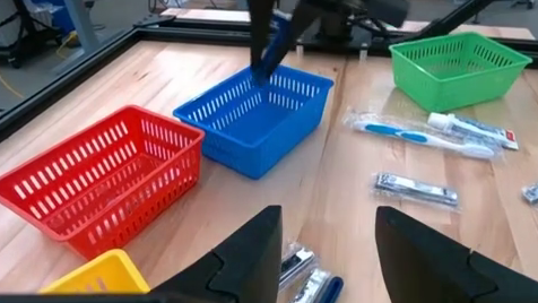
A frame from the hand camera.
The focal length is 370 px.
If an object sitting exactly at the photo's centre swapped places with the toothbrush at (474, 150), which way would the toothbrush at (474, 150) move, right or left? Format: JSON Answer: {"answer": "left"}
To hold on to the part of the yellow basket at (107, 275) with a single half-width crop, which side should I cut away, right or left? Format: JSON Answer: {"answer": "right"}
